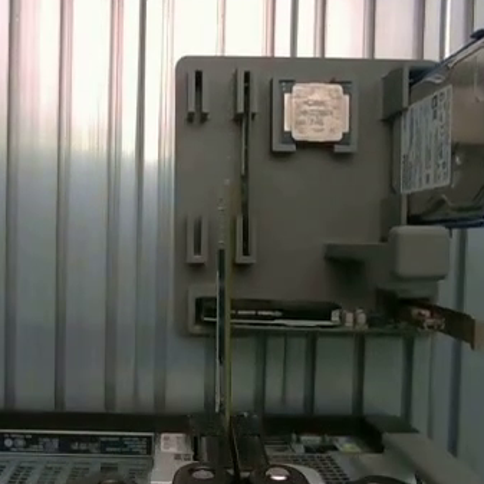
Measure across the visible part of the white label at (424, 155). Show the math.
True span ≈ 6.2 cm
Opposite edges: (424, 190), (426, 97)
Apparent span = √((426 − 424)² + (190 − 97)²) = 93 px
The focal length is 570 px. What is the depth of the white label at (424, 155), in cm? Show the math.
Depth = focal length × true span / apparent span = 570 × 6.2 / 93 = 38.0 cm
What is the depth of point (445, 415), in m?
0.46
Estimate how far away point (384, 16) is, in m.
0.45
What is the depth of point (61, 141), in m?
0.44
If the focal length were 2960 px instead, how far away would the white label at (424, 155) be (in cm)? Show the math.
Depth = focal length × true span / apparent span = 2960 × 6.2 / 93 = 197.3 cm
